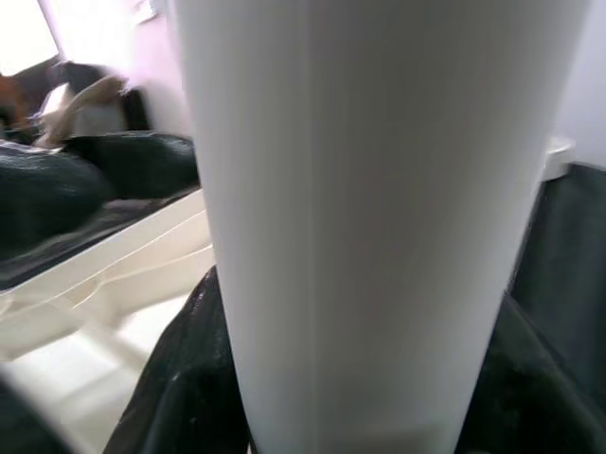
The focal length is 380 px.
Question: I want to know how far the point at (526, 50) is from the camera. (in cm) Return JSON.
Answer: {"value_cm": 4.4}

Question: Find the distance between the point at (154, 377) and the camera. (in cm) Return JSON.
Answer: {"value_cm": 5.8}

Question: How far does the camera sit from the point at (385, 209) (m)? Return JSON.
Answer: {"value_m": 0.050}

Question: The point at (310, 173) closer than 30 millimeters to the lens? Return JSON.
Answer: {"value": false}

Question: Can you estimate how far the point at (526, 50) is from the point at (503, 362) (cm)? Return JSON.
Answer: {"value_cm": 4.5}

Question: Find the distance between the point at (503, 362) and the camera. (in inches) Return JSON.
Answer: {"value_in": 2.3}

